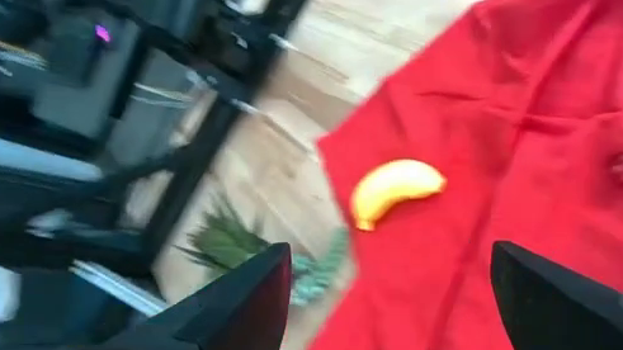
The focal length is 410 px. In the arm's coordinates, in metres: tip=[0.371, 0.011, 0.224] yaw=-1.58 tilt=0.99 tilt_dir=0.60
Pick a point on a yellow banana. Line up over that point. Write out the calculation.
Yellow banana: at (404, 180)
Spot straight below the gripper: (599, 317)
Error right in the image: about -0.127 m
Error up in the image: about 0.123 m
Image right, in the arm's axes = (cos(yaw), sin(yaw)) = (cos(-1.58), sin(-1.58)) = (-0.009, -1.000)
Image up, in the arm's axes = (-sin(yaw), cos(yaw)) = (1.000, -0.009)
Move = error right * image right + error up * image up = -0.127 * (-0.009, -1.000) + 0.123 * (1.000, -0.009) = (0.124, 0.126) m
New position = tip + move = (0.371, 0.011) + (0.124, 0.126) = (0.495, 0.137) m
Distance to move = sqrt(0.124^2 + 0.126^2) = 0.177 m
Lined up before moving (within 0.02 m)? 0.177 >= 0.02, so no
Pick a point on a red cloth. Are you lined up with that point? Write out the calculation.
Red cloth: at (572, 103)
Spot straight below the gripper: (599, 317)
Error right in the image: about 0.016 m, ignoring height (the point only appears left of the landing spot because of the viewpoint)
Error up in the image: about 0.152 m
Image right, in the arm's axes = (cos(yaw), sin(yaw)) = (cos(-1.58), sin(-1.58)) = (-0.009, -1.000)
Image up, in the arm's axes = (-sin(yaw), cos(yaw)) = (1.000, -0.009)
Move = error right * image right + error up * image up = 0.016 * (-0.009, -1.000) + 0.152 * (1.000, -0.009) = (0.152, -0.017) m
New position = tip + move = (0.371, 0.011) + (0.152, -0.017) = (0.523, -0.006) m
Distance to move = sqrt(0.152^2 + (-0.017)^2) = 0.153 m
Lined up (within 0.02 m)? 0.153 >= 0.02, so no
